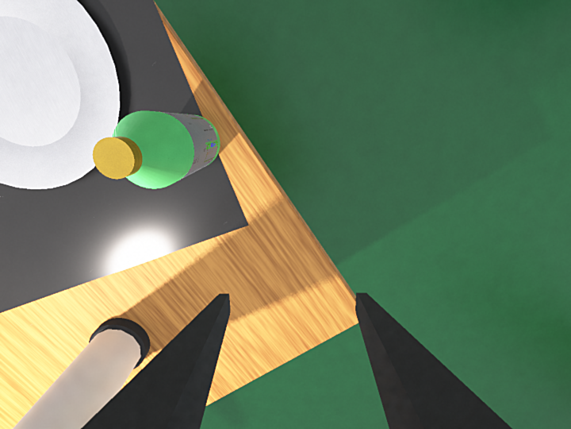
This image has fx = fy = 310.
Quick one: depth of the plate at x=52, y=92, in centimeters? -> ~39.3 cm
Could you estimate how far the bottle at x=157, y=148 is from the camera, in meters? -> ~0.252 m
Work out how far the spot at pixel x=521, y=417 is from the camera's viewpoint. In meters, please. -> ~1.574 m
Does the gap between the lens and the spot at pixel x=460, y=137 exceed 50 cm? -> yes
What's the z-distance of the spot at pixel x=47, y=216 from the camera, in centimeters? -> ~44.5 cm
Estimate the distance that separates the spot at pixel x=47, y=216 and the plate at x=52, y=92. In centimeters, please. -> ~17.4 cm
